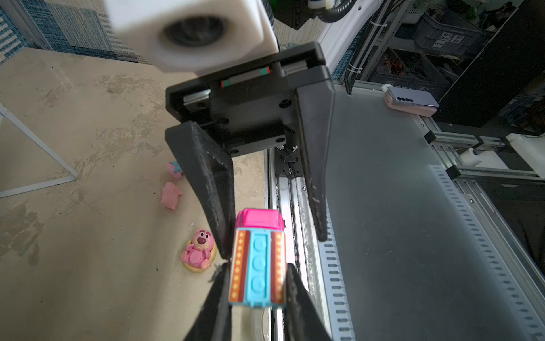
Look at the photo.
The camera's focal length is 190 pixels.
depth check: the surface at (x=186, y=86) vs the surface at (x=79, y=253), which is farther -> the surface at (x=79, y=253)
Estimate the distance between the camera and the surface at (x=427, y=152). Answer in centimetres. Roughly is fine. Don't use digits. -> fifty-seven centimetres
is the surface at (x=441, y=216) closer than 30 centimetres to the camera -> no
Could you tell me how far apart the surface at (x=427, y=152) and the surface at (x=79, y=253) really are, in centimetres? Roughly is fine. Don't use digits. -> eighty-six centimetres
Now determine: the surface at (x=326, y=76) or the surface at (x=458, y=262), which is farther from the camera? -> the surface at (x=458, y=262)
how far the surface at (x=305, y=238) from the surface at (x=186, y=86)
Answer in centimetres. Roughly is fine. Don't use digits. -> thirty-four centimetres
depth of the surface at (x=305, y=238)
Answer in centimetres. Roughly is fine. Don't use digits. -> thirty-eight centimetres
